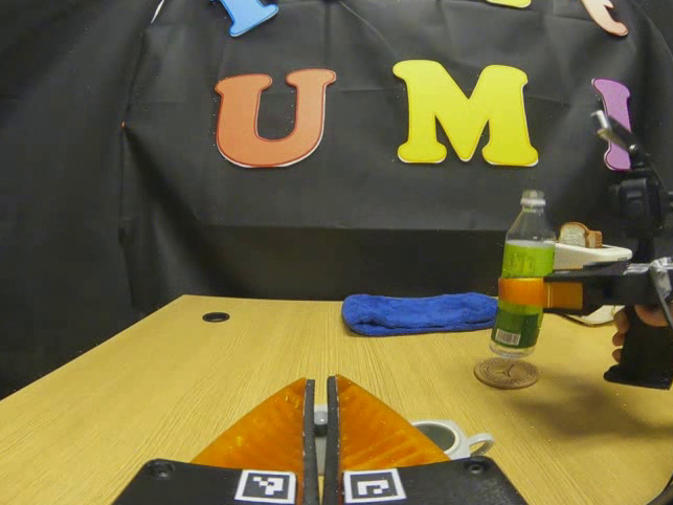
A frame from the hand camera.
If I'm looking through this camera, how far away is point (x=587, y=249) in cm? Just the number.
=> 49.8
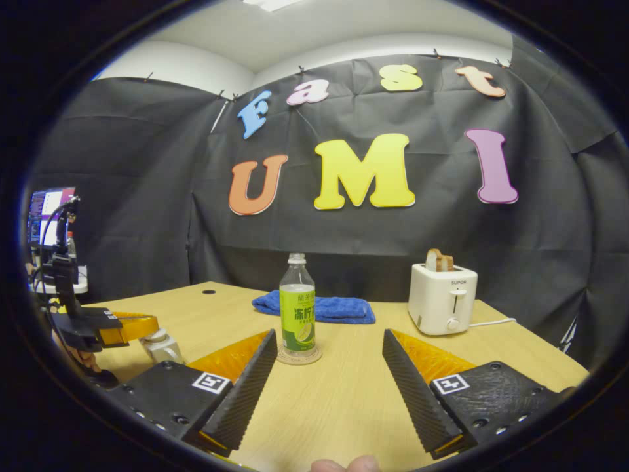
If I'm looking through this camera, how far away is point (x=212, y=160) in cm? Just the number.
=> 102.0
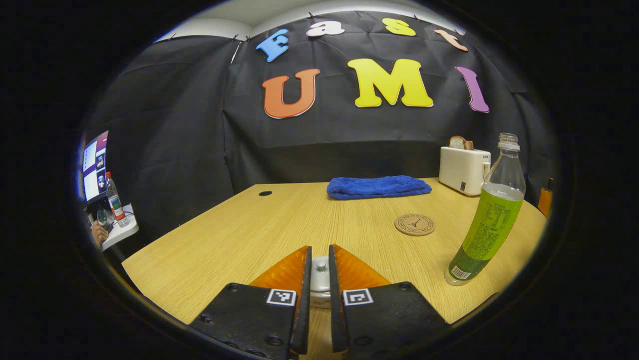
If I'm looking through this camera, how far away is point (x=336, y=105) in cm? Just the number.
=> 60.5
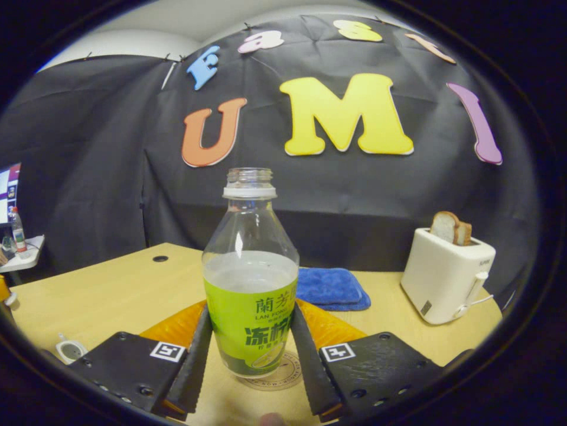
If I'm looking through this camera, how far away is point (x=284, y=101) in cm? Just the number.
=> 54.2
